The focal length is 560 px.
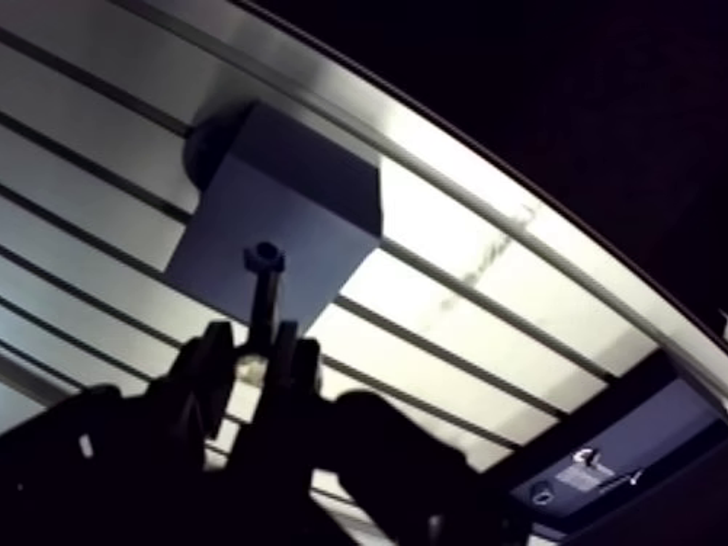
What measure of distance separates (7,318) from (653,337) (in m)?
0.49

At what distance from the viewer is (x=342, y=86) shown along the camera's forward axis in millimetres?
266

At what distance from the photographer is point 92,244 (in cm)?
32.7

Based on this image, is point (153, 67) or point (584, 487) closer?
point (153, 67)

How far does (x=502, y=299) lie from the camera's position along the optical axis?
0.34m

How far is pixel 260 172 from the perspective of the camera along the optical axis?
0.22 m

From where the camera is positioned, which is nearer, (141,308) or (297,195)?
(297,195)

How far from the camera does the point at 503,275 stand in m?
0.33

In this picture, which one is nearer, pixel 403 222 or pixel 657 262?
pixel 403 222

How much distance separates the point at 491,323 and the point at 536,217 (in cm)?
8.2

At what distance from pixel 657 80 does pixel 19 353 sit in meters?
1.34

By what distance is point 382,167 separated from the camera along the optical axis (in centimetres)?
29.3

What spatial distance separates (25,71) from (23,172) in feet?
0.22

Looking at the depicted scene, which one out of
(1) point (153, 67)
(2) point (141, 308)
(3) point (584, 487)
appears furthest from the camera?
(3) point (584, 487)

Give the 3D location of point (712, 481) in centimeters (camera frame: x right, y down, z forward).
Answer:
(170.6, 100.0, 218.4)

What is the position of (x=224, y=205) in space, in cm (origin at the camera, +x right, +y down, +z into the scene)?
(-5.8, -2.9, 22.8)

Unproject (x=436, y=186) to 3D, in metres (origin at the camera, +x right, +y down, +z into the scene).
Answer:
(0.040, -0.047, 0.302)

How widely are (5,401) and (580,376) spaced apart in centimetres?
47.5

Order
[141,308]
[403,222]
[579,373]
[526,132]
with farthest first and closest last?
[526,132] > [579,373] > [141,308] > [403,222]

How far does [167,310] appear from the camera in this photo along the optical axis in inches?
13.96

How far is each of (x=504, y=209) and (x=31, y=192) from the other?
0.29m

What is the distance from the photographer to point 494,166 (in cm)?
29.1

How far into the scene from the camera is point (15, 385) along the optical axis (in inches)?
15.55
